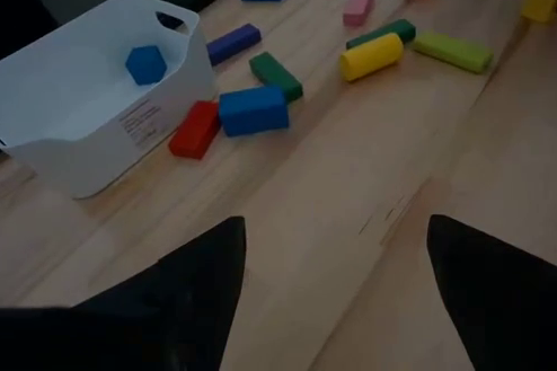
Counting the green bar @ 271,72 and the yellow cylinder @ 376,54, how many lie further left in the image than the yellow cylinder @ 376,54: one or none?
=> one
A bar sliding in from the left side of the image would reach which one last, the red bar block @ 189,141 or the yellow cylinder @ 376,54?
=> the yellow cylinder
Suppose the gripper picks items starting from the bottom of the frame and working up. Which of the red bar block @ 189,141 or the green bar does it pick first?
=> the red bar block
